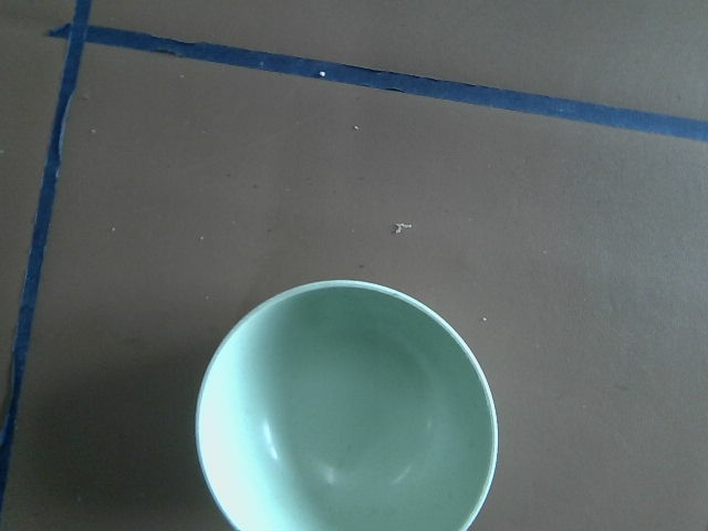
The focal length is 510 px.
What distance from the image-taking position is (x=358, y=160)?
28.1 cm

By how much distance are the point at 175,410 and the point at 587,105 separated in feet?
0.924

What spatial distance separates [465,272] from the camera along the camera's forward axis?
276 millimetres

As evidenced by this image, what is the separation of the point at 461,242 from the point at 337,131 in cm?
9.1

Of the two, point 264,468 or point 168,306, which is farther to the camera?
point 168,306

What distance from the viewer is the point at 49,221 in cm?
30.0

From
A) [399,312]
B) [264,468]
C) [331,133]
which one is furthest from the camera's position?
[331,133]

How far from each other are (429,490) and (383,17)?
24.7 centimetres

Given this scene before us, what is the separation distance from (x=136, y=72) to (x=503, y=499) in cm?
31.4

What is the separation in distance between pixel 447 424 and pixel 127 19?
11.20 inches

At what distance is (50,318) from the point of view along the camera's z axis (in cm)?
30.1

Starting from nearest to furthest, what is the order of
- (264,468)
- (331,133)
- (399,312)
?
(399,312)
(264,468)
(331,133)

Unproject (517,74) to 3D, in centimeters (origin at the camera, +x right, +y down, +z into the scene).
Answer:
(8.6, -10.0, 27.1)

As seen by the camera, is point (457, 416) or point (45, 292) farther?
point (45, 292)

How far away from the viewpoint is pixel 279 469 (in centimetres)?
26.7

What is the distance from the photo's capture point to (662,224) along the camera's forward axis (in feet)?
0.867

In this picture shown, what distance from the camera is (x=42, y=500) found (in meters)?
0.303

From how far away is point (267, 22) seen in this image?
285mm

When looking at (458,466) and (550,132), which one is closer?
(458,466)

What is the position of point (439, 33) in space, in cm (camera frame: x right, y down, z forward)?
(4.5, -12.4, 27.4)

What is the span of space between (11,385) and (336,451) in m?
0.198

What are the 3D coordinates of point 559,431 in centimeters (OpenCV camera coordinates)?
(10.8, 9.0, 27.2)

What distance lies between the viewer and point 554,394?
0.893ft
